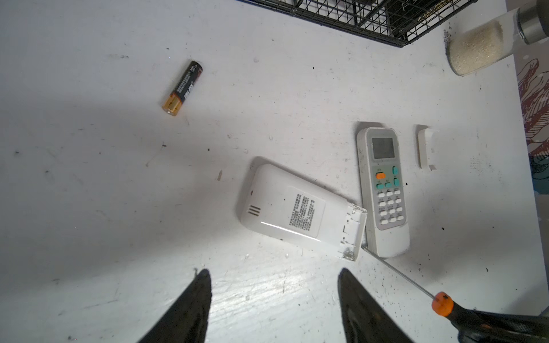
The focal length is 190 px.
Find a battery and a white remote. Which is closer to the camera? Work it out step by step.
Battery: at (180, 93), depth ≈ 14.4 cm
White remote: at (382, 181), depth ≈ 21.4 cm
Comparison: 14.4 < 21.4
Answer: battery
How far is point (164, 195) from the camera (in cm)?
14.2
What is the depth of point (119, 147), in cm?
13.4
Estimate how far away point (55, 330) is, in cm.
11.4
